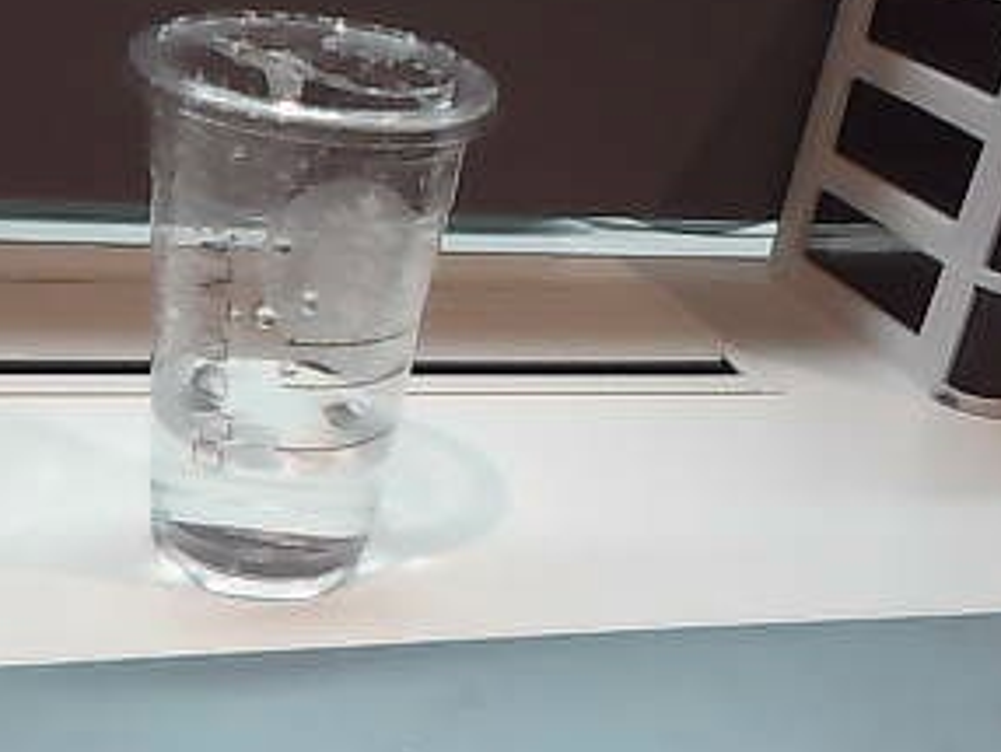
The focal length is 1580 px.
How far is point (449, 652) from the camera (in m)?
0.41
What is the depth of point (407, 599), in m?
0.47
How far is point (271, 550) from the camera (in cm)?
44.8
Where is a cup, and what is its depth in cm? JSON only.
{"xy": [313, 138], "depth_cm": 37.9}
